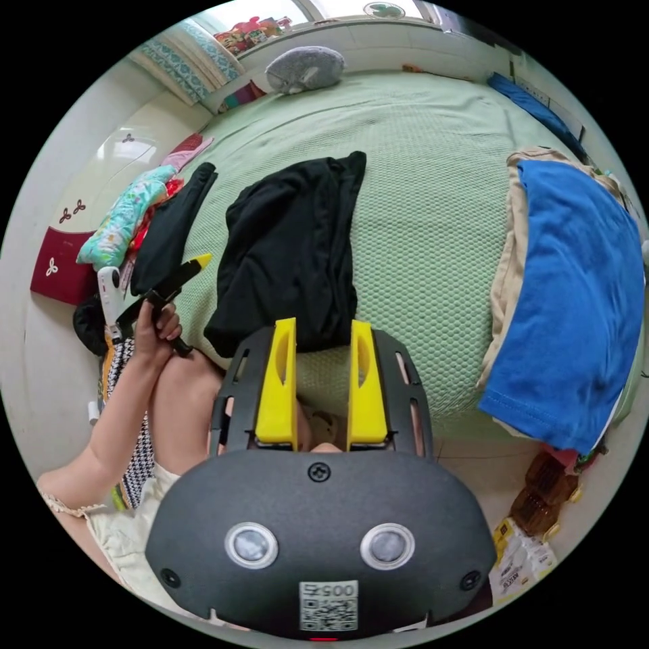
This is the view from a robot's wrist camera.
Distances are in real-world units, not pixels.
- Determine the distance from the spot at (216, 303) to the spot at (457, 349). Tell me briefly.
- Estimated: 33.5 cm.
- Looking at this photo, what's the depth of the spot at (323, 244)? Answer in a sentence.
- That's 22.1 cm.
- Checking: how far is the spot at (393, 346) from my camera right now? Tell me briefly.
- Approximately 9.5 cm.
- So how far away from us is the spot at (266, 246) in this picture? Tell me briefly.
- 25.0 cm.
